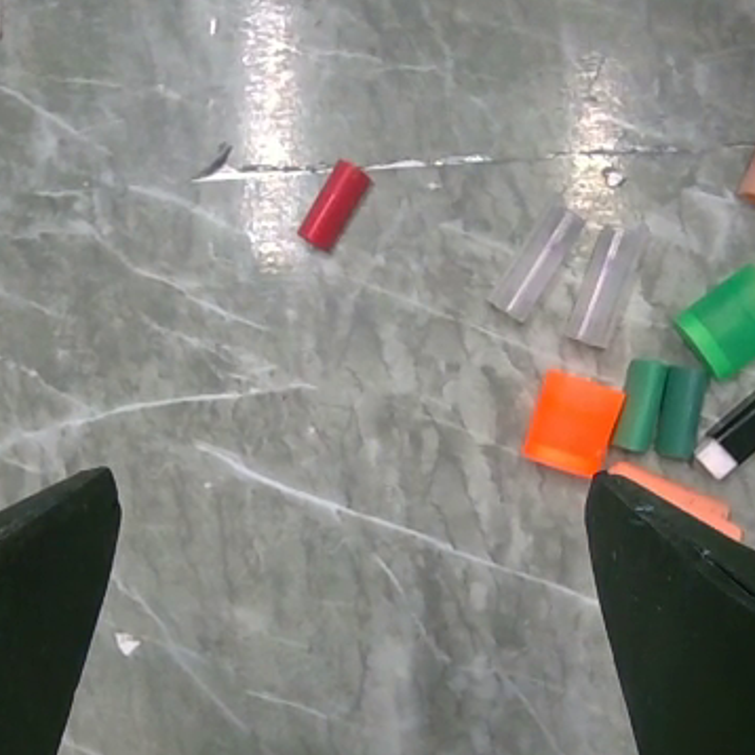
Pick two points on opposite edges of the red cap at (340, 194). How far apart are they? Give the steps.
True size ≈ 3.0 cm
Opposite edges: (312, 243), (357, 166)
Size in pixels = √((357 - 312)² + (243 - 166)²) = 89 px
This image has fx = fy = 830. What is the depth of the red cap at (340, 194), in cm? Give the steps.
Depth = focal length · true size / size in pixels = 830 · 3.0 / 89 = 28.0 cm
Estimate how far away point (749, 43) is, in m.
0.273
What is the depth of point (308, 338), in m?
0.298
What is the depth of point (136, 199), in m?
0.305
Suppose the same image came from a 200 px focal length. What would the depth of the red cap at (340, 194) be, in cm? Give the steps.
Depth = focal length · true size / size in pixels = 200 · 3.0 / 89 = 6.7 cm
